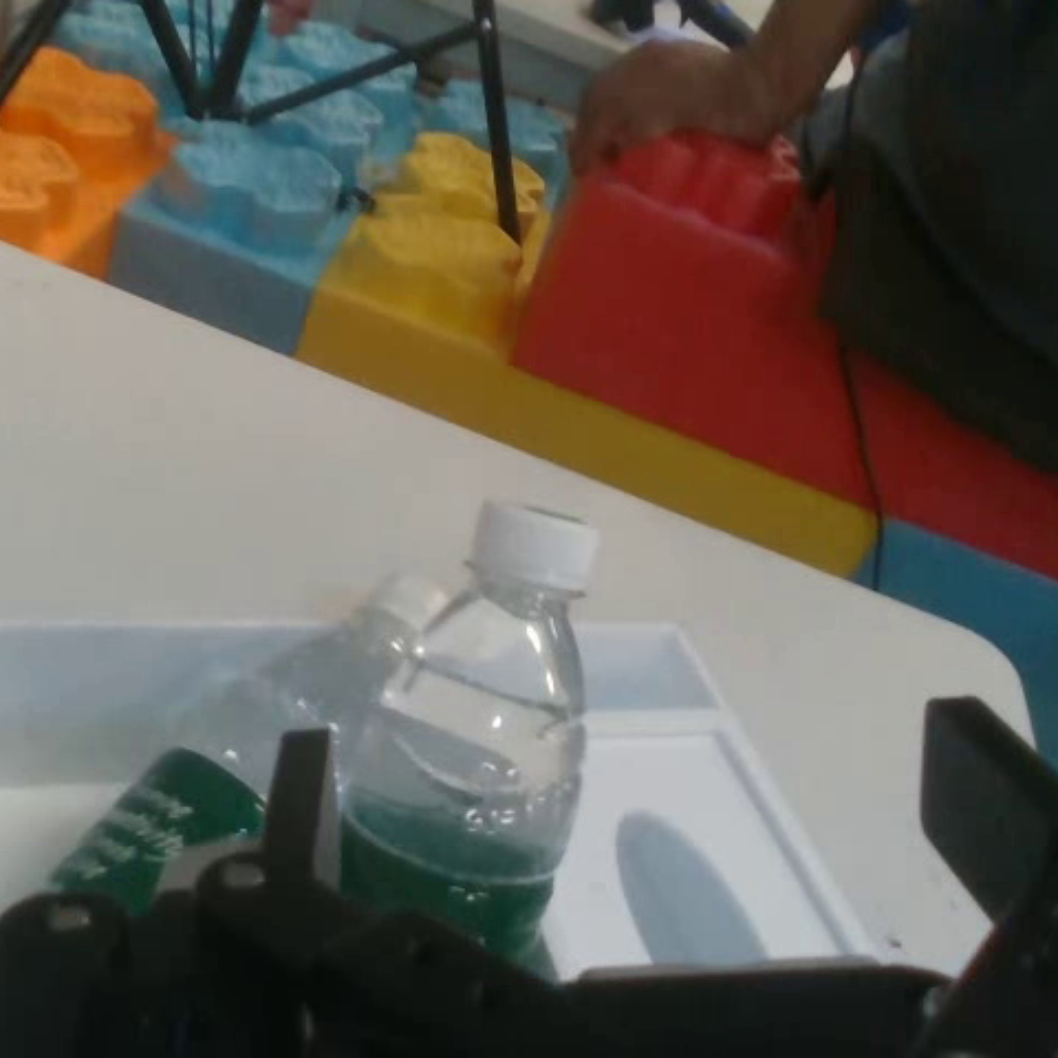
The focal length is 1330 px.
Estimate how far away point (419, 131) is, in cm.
119.0
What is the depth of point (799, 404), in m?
0.925
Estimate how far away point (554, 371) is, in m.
0.949
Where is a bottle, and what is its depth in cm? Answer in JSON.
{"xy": [461, 792], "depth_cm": 33.4}
